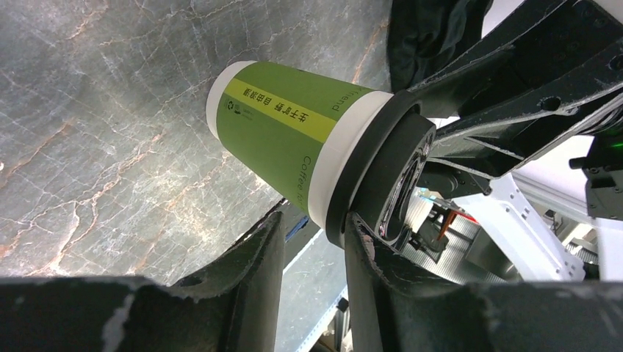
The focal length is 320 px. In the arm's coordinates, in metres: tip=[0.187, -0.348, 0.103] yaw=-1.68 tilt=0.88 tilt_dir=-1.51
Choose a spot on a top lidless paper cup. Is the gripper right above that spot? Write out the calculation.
Top lidless paper cup: pixel (291, 116)
Going straight down, the gripper lands at: (312, 216)
Gap right in the picture: about 0.022 m (measured parallel to the ground, though from here the point appears left of the landing spot)
Gap up in the picture: about 0.031 m
Picture right, in the arm's axes = (cos(yaw), sin(yaw)) = (cos(-1.68), sin(-1.68)) = (-0.109, -0.994)
Picture up, in the arm's axes = (-sin(yaw), cos(yaw)) = (0.994, -0.109)
Move = gap right * picture right + gap up * picture up = 0.022 * (-0.109, -0.994) + 0.031 * (0.994, -0.109) = (0.028, -0.025) m
Target = tip + move = (0.187, -0.348) + (0.028, -0.025) = (0.215, -0.373) m
Length of the move = sqrt(0.028^2 + (-0.025)^2) = 0.038 m
Lined up (within 0.02 m)? 0.038 >= 0.02, so no
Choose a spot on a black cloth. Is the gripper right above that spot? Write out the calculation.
Black cloth: pixel (436, 26)
Going straight down, the gripper lands at: (312, 216)
Gap right in the picture: about 0.267 m
Gap up in the picture: about 0.007 m
Picture right, in the arm's axes = (cos(yaw), sin(yaw)) = (cos(-1.68), sin(-1.68)) = (-0.109, -0.994)
Picture up, in the arm's axes = (-sin(yaw), cos(yaw)) = (0.994, -0.109)
Move = gap right * picture right + gap up * picture up = 0.267 * (-0.109, -0.994) + 0.007 * (0.994, -0.109) = (-0.022, -0.266) m
Target = tip + move = (0.187, -0.348) + (-0.022, -0.266) = (0.165, -0.614) m
Length of the move = sqrt((-0.022)^2 + (-0.266)^2) = 0.267 m
Lined up (within 0.02 m)? 0.267 >= 0.02, so no
